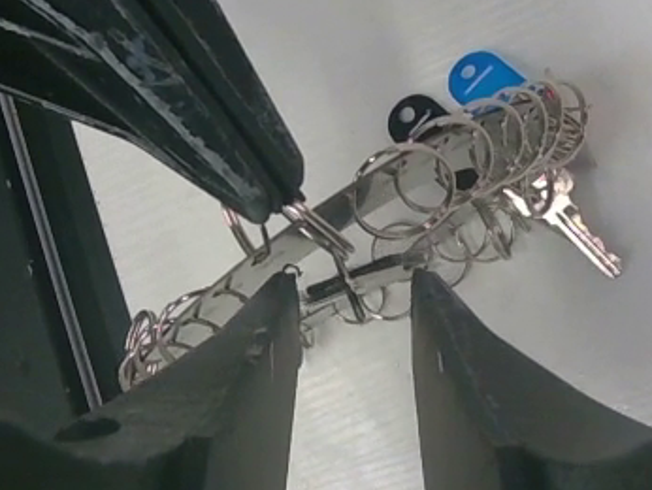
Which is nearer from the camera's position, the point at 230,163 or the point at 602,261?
the point at 230,163

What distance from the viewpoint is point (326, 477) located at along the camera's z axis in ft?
0.94

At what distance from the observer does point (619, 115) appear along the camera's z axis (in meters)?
0.26

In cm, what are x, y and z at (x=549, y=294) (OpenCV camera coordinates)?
(8.1, 1.8, 26.3)

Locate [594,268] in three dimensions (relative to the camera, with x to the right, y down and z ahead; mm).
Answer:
(96, 8, 259)

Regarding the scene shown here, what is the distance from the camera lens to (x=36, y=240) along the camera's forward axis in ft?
1.08

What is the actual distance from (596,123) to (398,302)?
9.7 cm

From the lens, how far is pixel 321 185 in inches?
11.41

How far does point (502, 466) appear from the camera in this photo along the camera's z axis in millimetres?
58

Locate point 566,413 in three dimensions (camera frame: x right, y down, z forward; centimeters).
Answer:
(2.6, 1.8, 7.9)

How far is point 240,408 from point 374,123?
212 millimetres

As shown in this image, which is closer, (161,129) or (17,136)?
(161,129)

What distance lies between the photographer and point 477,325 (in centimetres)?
11.0

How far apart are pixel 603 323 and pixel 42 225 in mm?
238

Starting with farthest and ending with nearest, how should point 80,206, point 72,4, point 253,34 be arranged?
point 80,206 > point 253,34 > point 72,4

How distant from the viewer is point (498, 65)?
0.863 feet

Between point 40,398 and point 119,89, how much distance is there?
240 mm

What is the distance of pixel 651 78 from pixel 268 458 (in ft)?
0.71

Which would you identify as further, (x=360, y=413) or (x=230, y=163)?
(x=360, y=413)

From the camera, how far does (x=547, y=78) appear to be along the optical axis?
262mm

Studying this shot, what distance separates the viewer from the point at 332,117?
0.29 meters

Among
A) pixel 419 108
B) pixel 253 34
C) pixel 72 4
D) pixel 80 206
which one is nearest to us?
pixel 72 4

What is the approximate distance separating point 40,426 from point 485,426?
290 mm
